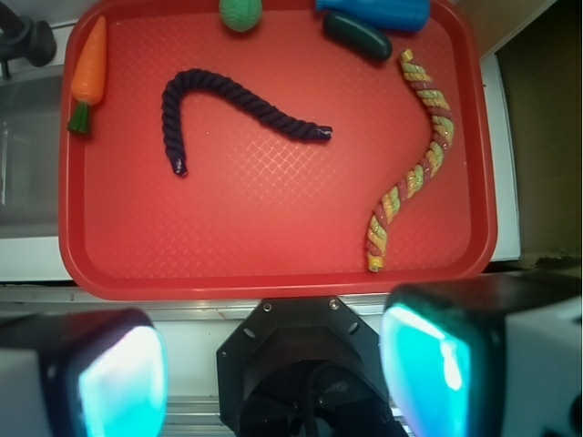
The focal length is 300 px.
- Where in the image can you see the tray? If something is missing from the image, reply "not visible".
- (255,218)
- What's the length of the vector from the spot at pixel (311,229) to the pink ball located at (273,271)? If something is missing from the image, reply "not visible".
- not visible
